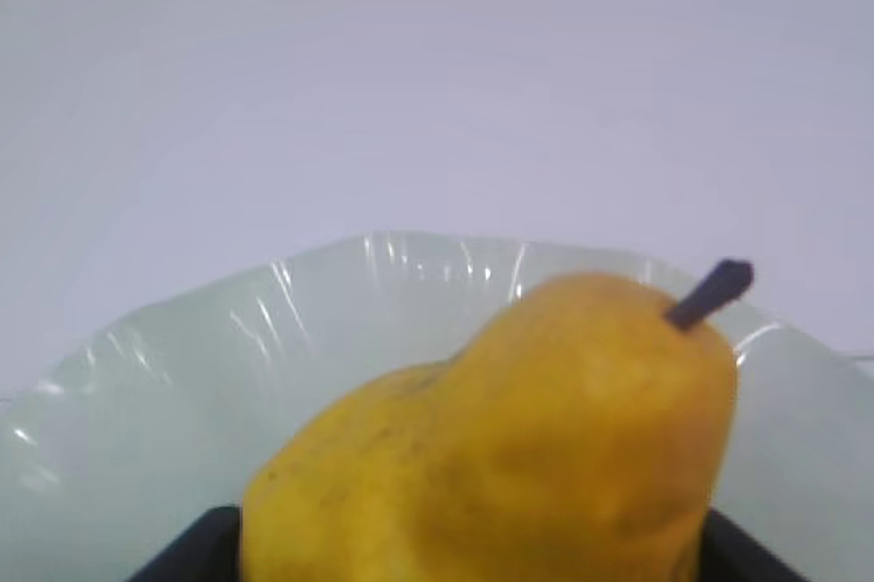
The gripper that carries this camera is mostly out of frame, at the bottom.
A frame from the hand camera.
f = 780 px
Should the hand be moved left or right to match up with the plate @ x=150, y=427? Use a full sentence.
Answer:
To reach the plate @ x=150, y=427, the hand has to go left.
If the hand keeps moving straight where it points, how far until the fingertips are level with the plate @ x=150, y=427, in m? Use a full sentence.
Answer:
Looking down the gripper's axis, the fingertips are behind the plate @ x=150, y=427 by 0.066 meters.
